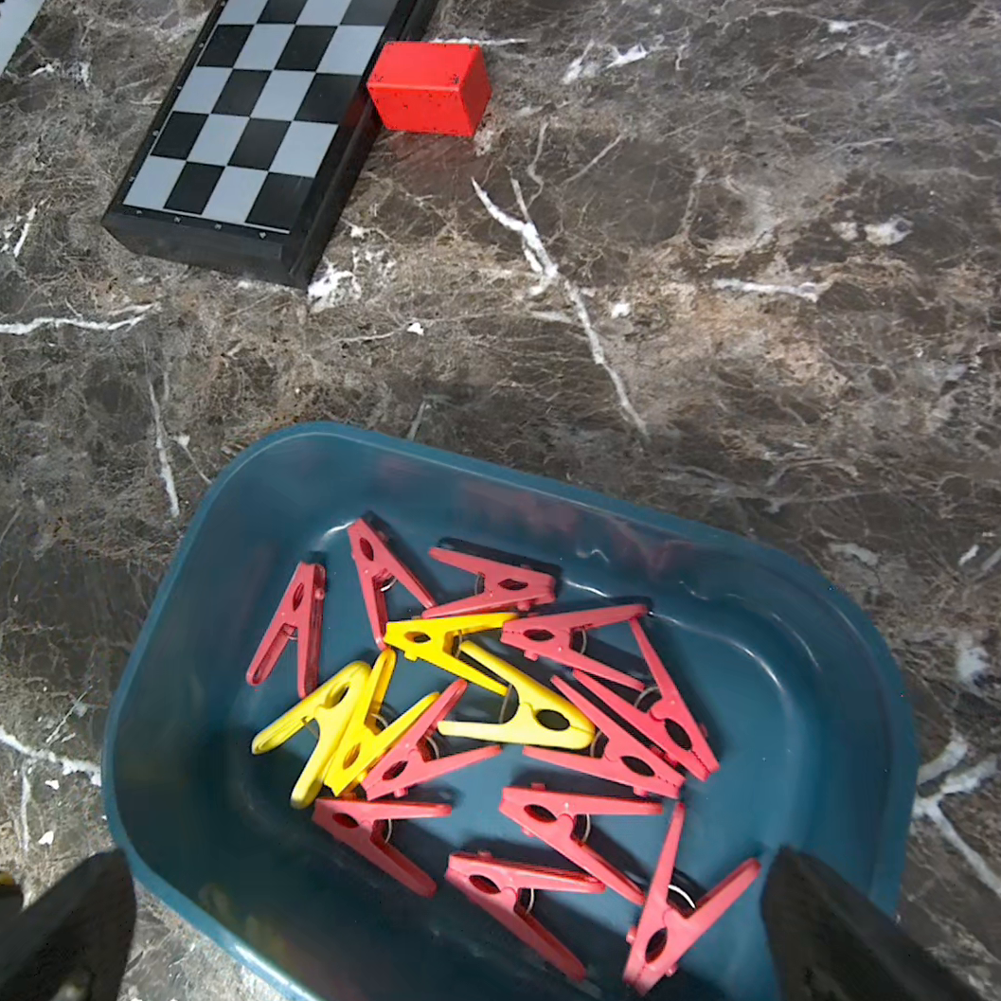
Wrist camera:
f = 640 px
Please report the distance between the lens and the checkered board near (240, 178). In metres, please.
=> 0.357 m
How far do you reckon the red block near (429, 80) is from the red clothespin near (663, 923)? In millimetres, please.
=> 369 mm
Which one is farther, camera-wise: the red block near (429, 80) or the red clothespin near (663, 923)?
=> the red block
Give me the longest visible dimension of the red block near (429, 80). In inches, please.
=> 2.6 in
